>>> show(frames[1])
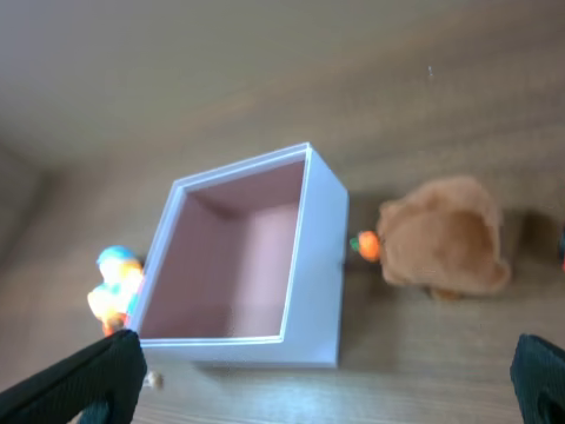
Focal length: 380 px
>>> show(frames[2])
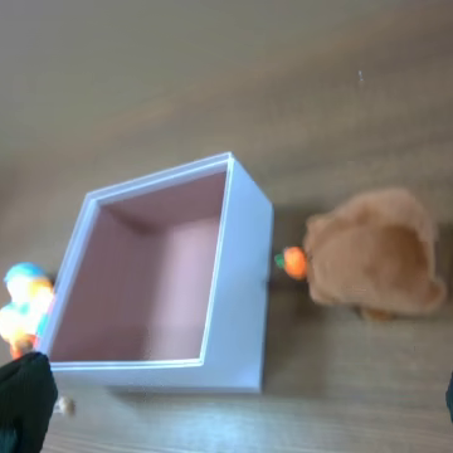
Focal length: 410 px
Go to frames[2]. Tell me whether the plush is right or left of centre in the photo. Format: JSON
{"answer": "right"}
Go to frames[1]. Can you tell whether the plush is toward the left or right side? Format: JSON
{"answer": "right"}
